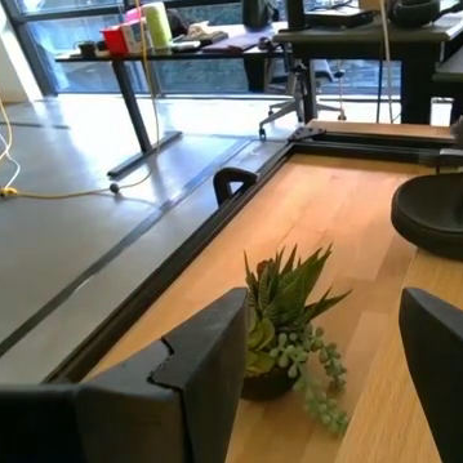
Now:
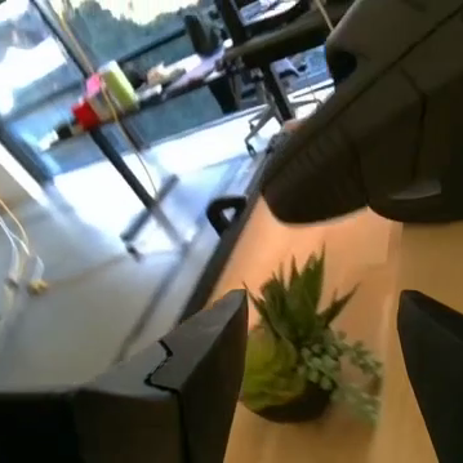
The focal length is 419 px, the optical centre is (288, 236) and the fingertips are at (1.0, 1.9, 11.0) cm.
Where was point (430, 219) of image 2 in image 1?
[444, 254]
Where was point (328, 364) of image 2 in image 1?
[299, 354]
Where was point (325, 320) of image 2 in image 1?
[310, 313]
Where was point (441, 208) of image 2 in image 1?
[459, 246]
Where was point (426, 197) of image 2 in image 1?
[448, 231]
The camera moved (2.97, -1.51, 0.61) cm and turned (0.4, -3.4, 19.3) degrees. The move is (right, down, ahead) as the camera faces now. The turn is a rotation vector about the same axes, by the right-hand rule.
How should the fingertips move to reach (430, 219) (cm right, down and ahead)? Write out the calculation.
Match in image 1: (444, 254)
Lens distortion: small
Without the rotation = (444, 254) rotated by (-0.4, 3.4, -19.3) degrees = (470, 199)
Parallax in x = 470 - 430 = 40 px
Pixels from centre = 470 - 288 = 182 px
Depth = (focal length · move right - pixels from centre · move ahead) / parallax = (419 · 2.97 - 182 · 0.61) / 40 = (1244.43 - 111.02) / 40 = 1133.41 / 40 = 28.3 cm
Right of the camera = (x - centre x) · depth / focal length = (430 - 288) · 28.3 / 419 = 9.6 cm
Down from the camera = (y - centre y) · depth / focal length = (219 - 236) · 28.3 / 419 = -1.1 cm
From the fingertips = (right, down, depth) - fingertips = (9.6, -1.1, 28.3) - (1.0, 1.9, 11.0) = (8.6, -3.0, 17.3) cm
If I closed now, would that point be between the fingertips? no
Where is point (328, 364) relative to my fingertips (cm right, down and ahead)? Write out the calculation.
Match in image 1: (299, 354)
Lens distortion: small
Without the rotation = (299, 354) rotated by (-0.4, 3.4, -19.3) degrees = (363, 343)
Parallax in x = 363 - 328 = 35 px
Pixels from centre = 363 - 288 = 75 px
Depth = (focal length · move right - pixels from centre · move ahead) / parallax = (419 · 2.97 - 75 · 0.61) / 35 = (1244.43 - 45.75) / 35 = 1198.68 / 35 = 34.2 cm
Right of the camera = (x - centre x) · depth / focal length = (328 - 288) · 34.2 / 419 = 3.3 cm
Down from the camera = (y - centre y) · depth / focal length = (364 - 236) · 34.2 / 419 = 10.4 cm
From the fingertips = (right, down, depth) - fingertips = (3.3, 10.4, 34.2) - (1.0, 1.9, 11.0) = (2.3, 8.5, 23.2) cm
If I closed now, would that point be between the fingertips? no
